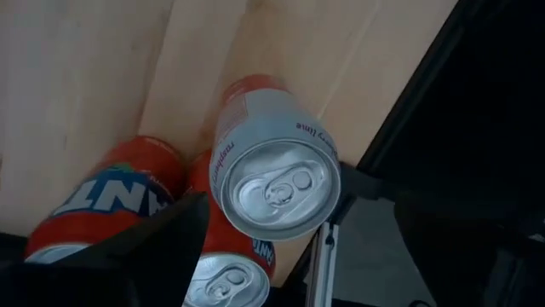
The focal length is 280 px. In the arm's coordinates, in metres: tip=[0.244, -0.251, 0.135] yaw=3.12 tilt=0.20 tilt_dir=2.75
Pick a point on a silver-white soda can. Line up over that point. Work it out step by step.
Silver-white soda can: at (275, 174)
Where the gripper would land: (290, 186)
Gap right in the image ≈ -0.007 m
Gap up in the image ≈ 0.006 m
Image right, in the arm's axes = (cos(yaw), sin(yaw)) = (cos(3.12), sin(3.12)) = (-1.000, 0.022)
Image up, in the arm's axes = (-sin(yaw), cos(yaw)) = (-0.022, -1.000)
Move = gap right * image right + gap up * image up = -0.007 * (-1.000, 0.022) + 0.006 * (-0.022, -1.000) = (0.007, -0.006) m
Goal = tip + move = (0.244, -0.251) + (0.007, -0.006) = (0.251, -0.257) m
Distance to move = sqrt(0.007^2 + (-0.006)^2) = 0.009 m
Lined up already (within 0.02 m)? 0.009 < 0.02, so yes
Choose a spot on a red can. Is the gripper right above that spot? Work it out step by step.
Red can: at (131, 186)
Where the gripper would land: (290, 186)
Gap right in the image ≈ -0.085 m
Gap up in the image ≈ -0.020 m
Image right, in the arm's axes = (cos(yaw), sin(yaw)) = (cos(3.12), sin(3.12)) = (-1.000, 0.022)
Image up, in the arm's axes = (-sin(yaw), cos(yaw)) = (-0.022, -1.000)
Move = gap right * image right + gap up * image up = -0.085 * (-1.000, 0.022) + (-0.020) * (-0.022, -1.000) = (0.085, 0.018) m
Goal = tip + move = (0.244, -0.251) + (0.085, 0.018) = (0.329, -0.233) m
Distance to move = sqrt(0.085^2 + 0.018^2) = 0.087 m
Lined up (within 0.02 m)? 0.087 >= 0.02, so no
